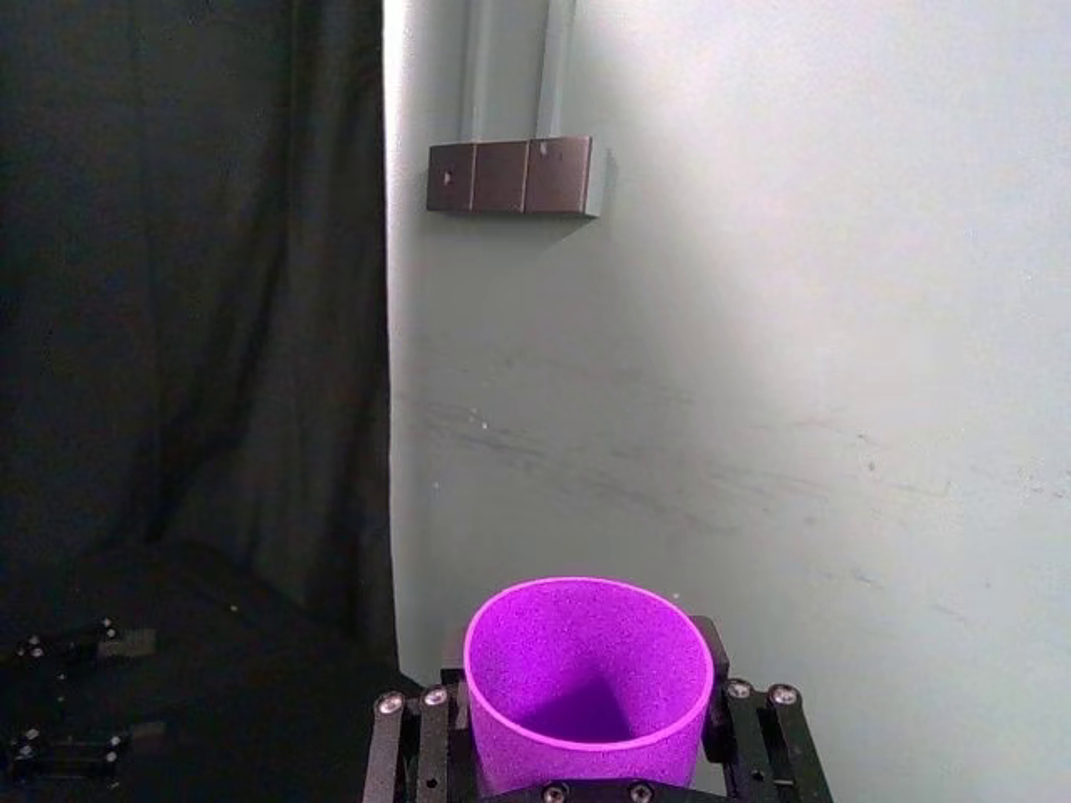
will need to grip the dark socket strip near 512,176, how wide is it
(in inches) 3.6 in.
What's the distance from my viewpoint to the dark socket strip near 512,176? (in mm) 835 mm.
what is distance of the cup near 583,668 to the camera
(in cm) 16.2 cm.
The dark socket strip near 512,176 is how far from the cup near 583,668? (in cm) 76.1 cm.
